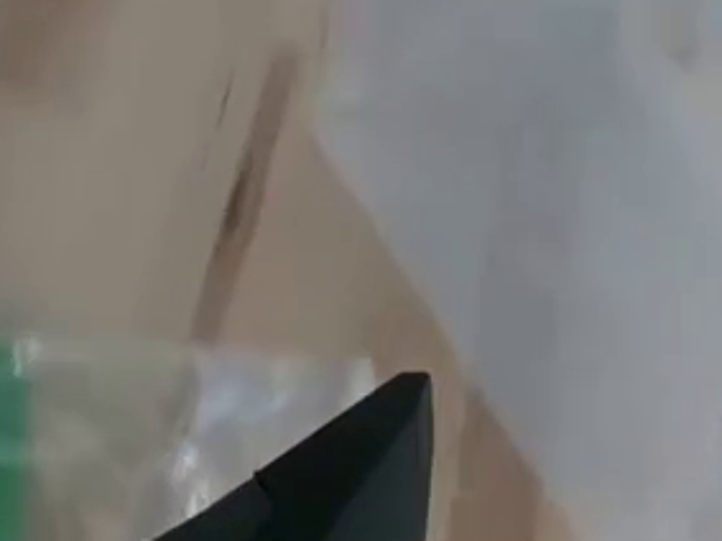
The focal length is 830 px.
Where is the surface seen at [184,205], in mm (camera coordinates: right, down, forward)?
(-52, -20, 264)

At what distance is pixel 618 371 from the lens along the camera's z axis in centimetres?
28.2

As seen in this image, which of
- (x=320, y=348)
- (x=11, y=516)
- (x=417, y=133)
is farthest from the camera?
(x=417, y=133)

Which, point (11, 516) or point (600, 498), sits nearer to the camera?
point (11, 516)

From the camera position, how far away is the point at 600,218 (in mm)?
301

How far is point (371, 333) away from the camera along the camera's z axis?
26.5 cm

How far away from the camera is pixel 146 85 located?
0.274 metres

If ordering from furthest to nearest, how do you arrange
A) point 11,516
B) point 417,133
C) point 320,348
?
point 417,133 > point 320,348 > point 11,516

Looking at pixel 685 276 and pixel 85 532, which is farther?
pixel 685 276

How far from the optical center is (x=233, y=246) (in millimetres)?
264

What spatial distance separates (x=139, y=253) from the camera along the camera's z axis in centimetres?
25.6

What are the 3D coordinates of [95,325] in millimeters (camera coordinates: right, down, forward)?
(-72, 15, 247)

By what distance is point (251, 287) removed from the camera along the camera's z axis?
261 mm

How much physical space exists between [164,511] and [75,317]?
0.059 meters

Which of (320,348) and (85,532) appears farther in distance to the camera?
(320,348)

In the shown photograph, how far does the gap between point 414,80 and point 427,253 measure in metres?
0.066

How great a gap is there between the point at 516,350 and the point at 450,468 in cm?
4.6

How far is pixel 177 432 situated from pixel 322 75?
12.8 cm

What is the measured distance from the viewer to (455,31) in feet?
1.020

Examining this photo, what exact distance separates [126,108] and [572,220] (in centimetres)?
15.4

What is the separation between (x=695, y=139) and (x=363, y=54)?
5.57 inches

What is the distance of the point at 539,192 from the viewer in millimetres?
298

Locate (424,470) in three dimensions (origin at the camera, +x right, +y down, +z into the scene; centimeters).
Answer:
(0.8, 2.4, 10.1)
